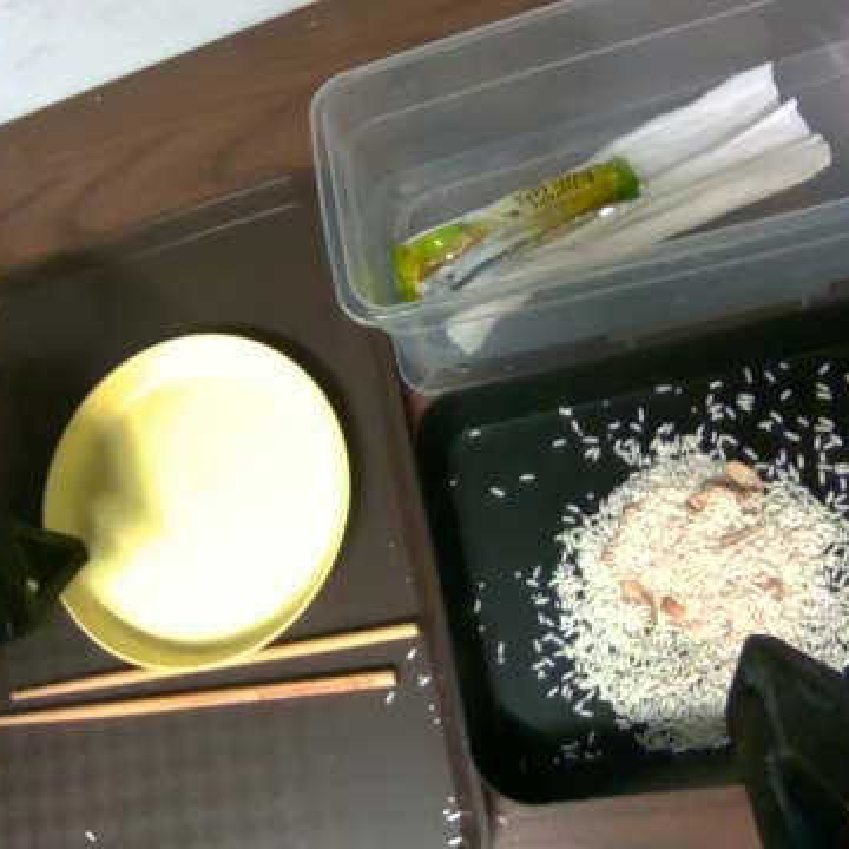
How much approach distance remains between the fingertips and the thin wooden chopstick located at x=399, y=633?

23.4 cm more.

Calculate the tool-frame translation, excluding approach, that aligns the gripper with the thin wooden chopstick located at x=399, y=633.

The gripper should go 2.8 cm right and 18.6 cm down.

